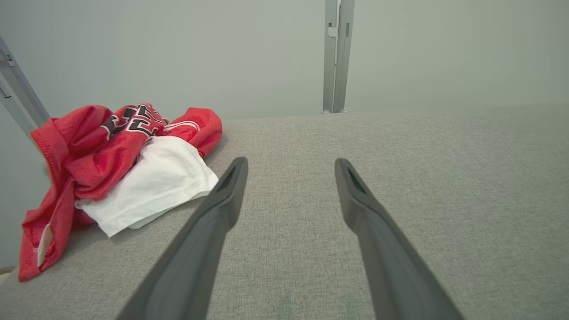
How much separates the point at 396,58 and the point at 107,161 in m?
0.736

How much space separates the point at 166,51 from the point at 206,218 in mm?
728

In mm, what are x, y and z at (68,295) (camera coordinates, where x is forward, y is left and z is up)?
(175, 187, -124)

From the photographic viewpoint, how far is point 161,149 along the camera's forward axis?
24.3 centimetres

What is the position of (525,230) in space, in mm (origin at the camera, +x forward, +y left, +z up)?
(186, -222, -71)

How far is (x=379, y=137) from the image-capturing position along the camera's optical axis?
1.081ft

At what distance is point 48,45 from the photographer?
61.3cm

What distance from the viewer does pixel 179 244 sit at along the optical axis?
6.3cm

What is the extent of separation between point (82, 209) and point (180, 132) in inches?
5.38

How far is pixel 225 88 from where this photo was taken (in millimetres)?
701

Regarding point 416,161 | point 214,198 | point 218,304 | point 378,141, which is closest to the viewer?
point 214,198

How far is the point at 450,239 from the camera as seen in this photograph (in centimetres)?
18.8

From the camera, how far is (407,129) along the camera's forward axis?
13.66 inches

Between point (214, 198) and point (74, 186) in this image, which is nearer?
point (214, 198)

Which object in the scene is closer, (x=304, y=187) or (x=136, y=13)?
(x=304, y=187)

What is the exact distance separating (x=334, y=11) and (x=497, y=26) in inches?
18.92

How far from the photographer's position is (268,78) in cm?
68.3

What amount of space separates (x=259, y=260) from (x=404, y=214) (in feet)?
0.478

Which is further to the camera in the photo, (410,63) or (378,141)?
(410,63)

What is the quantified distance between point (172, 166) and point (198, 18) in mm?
535

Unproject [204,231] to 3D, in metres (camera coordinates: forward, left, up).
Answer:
(0.068, 0.025, -0.025)

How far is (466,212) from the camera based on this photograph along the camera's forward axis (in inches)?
8.17

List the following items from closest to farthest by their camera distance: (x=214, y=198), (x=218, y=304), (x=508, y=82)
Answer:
(x=214, y=198), (x=218, y=304), (x=508, y=82)
